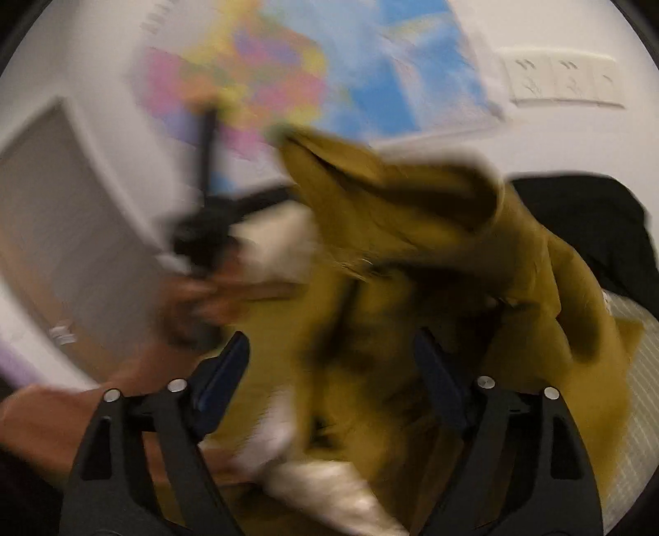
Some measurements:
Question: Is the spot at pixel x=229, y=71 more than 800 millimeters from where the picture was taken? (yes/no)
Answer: No

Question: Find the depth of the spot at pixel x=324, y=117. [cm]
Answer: Maybe 43.7 centimeters.

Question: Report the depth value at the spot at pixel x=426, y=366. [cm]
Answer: Close to 9.8 centimeters.

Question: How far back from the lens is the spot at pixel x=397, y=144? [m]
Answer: Its depth is about 0.414 meters.

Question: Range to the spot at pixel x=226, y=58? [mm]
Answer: The depth is 400 millimeters.

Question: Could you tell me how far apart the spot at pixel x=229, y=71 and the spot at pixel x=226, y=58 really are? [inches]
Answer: It comes to 1.4 inches.

